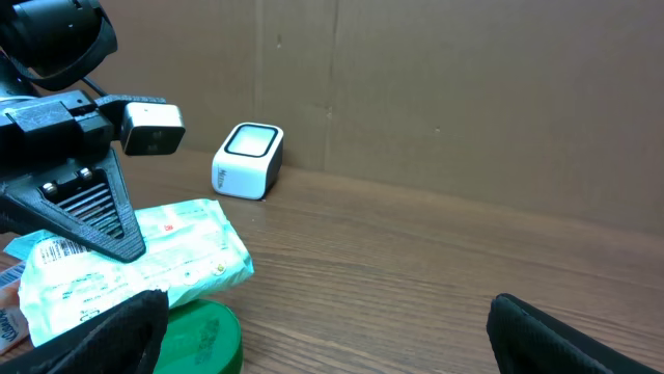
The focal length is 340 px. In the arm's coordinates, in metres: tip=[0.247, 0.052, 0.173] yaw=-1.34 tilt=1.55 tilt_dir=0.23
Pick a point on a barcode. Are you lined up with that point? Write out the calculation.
Barcode: at (60, 248)
Where the gripper would land, going straight down: below the image
Gap right in the image ≈ -0.153 m
Gap up in the image ≈ 0.088 m
Image right, in the arm's axes = (cos(yaw), sin(yaw)) = (cos(-1.34), sin(-1.34)) = (0.229, -0.973)
Image up, in the arm's axes = (-sin(yaw), cos(yaw)) = (0.973, 0.229)
Move = gap right × image right + gap up × image up = -0.153 × (0.229, -0.973) + 0.088 × (0.973, 0.229) = (0.051, 0.169) m
Target = tip + move = (0.247, 0.052) + (0.051, 0.169) = (0.298, 0.221) m
Length of the move = √(0.051² + 0.169²) = 0.177 m
Lined up (within 0.02 m)? 0.177 ≥ 0.02, so no
